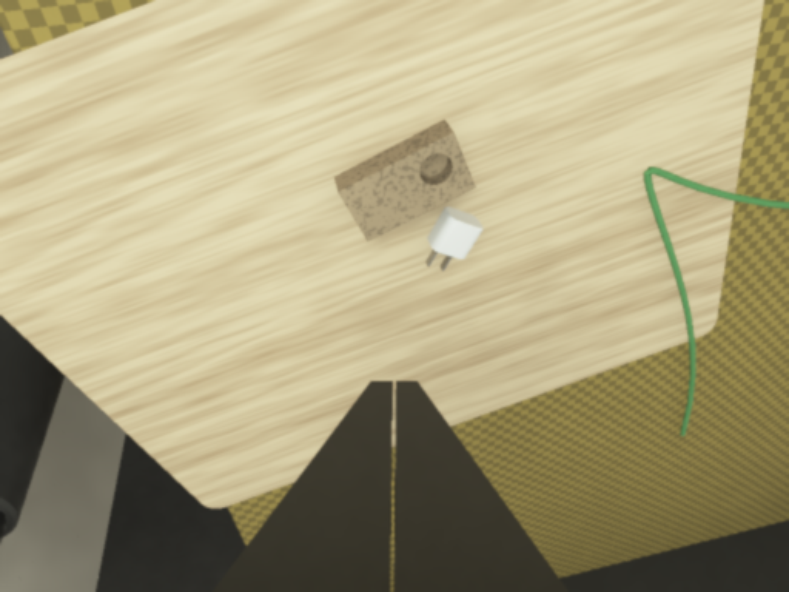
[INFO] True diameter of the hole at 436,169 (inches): 0.9
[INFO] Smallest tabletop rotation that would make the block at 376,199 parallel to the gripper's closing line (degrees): 25
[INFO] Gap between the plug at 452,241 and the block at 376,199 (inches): 0.6
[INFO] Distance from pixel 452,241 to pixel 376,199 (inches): 2.6
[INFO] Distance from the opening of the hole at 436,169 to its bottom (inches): 0.5
